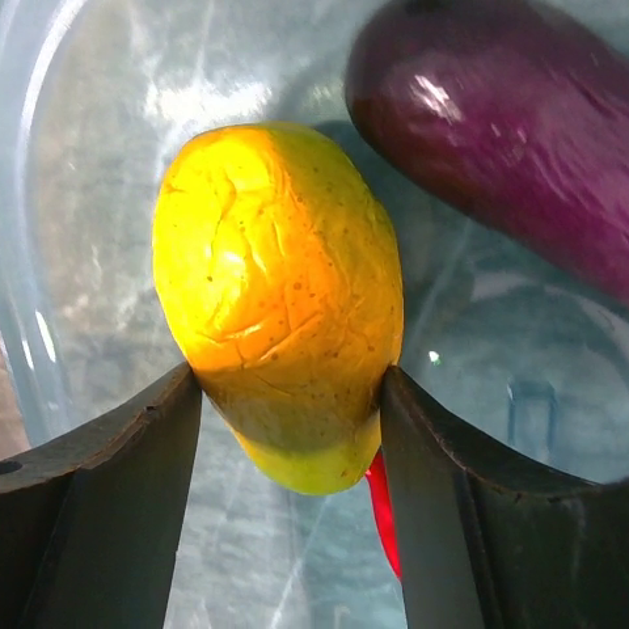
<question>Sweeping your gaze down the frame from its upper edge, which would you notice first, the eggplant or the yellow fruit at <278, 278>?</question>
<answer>the eggplant</answer>
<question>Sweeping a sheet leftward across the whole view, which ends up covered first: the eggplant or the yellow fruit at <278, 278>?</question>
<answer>the eggplant</answer>
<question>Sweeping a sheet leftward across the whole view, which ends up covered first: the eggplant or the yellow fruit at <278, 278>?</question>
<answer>the eggplant</answer>
